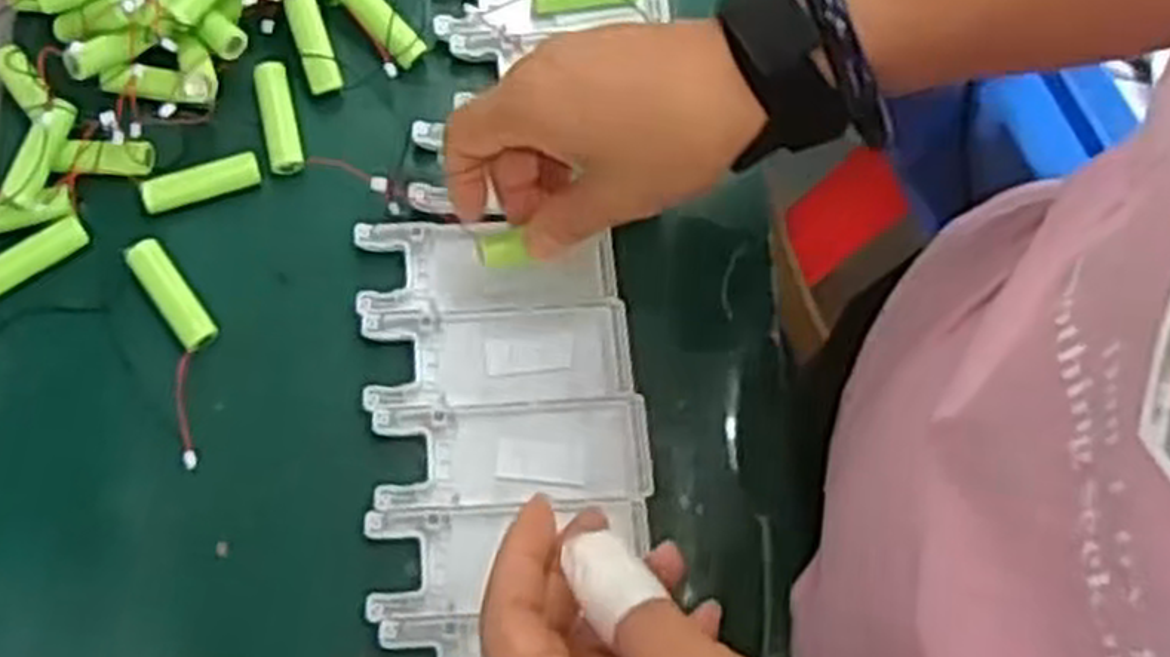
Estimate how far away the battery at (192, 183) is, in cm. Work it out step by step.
Edges: (140, 202), (260, 168)
Physical size ≈ 5.3 cm
Apparent size = √((260 - 140)² + (202 - 168)²) = 125 px
Focal length ≈ 1180 px
Depth = focal length × physical size / apparent size = 1180 × 5.3 / 125 = 50.0 cm
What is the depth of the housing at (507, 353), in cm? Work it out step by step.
Edges: (414, 366), (629, 350)
Physical size ≈ 8.6 cm
Apparent size = √((629 - 414)² + (366 - 350)²) = 216 px
Depth = focal length × physical size / apparent size = 1180 × 8.6 / 216 = 47.0 cm
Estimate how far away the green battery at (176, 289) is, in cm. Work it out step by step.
Edges: (135, 242), (205, 346)
Physical size ≈ 5.1 cm
Apparent size = √((205 - 135)² + (346 - 242)²) = 125 px
Depth = focal length × physical size / apparent size = 1180 × 5.1 / 125 = 48.1 cm
